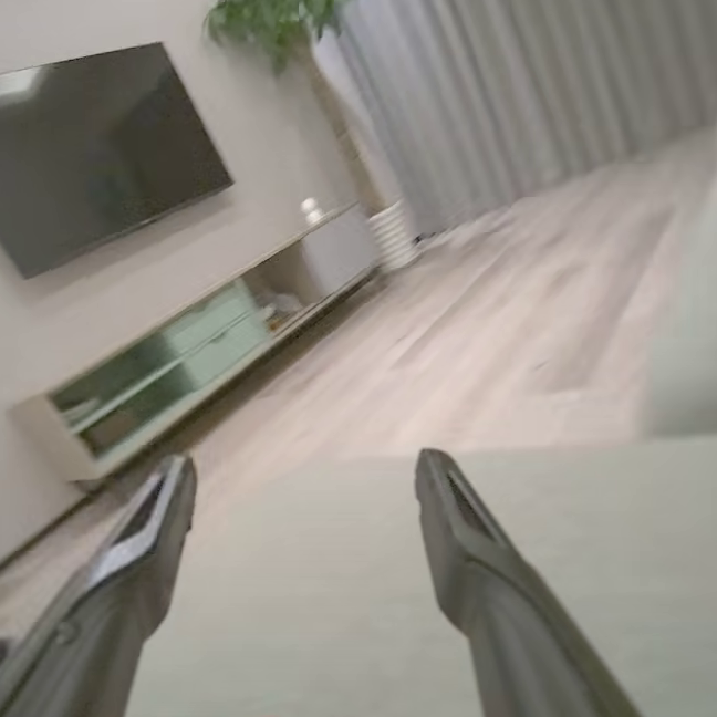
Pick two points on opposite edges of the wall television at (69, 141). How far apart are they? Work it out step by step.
Real size ≈ 72.0 cm
Opposite edges: (35, 66), (114, 239)
Size in the image = sqrt((114 - 35)^2 + (239 - 66)^2) = 190 px
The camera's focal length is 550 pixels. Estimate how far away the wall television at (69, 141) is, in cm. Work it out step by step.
Depth = focal length * real size / size in the image = 550 * 72.0 / 190 = 208.4 cm
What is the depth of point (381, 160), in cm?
361.7
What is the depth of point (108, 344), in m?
2.33
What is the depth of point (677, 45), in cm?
253.5
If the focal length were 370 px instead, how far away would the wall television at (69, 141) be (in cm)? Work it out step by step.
Depth = focal length * real size / size in the image = 370 * 72.0 / 190 = 140.2 cm
